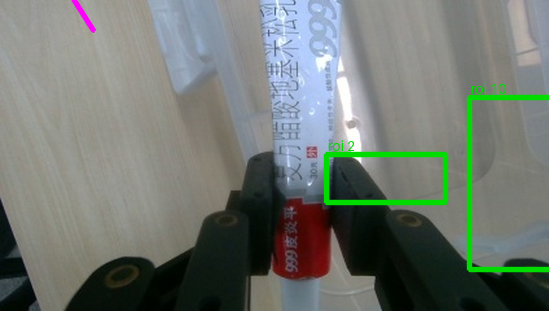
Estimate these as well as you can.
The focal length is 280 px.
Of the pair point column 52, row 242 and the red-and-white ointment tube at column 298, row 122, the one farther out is point column 52, row 242.
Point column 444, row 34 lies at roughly 21.6 cm from the camera.
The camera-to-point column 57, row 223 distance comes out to 22.8 cm.
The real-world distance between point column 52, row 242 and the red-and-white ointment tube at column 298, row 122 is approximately 25.4 cm.
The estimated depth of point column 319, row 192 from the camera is 8.6 cm.
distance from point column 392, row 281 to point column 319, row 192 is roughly 3.1 cm
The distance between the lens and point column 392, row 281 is 6.6 cm.
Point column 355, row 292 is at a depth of 24.5 cm.
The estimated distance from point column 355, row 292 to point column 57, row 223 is 25.7 cm.
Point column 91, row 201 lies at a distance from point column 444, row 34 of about 31.0 cm.
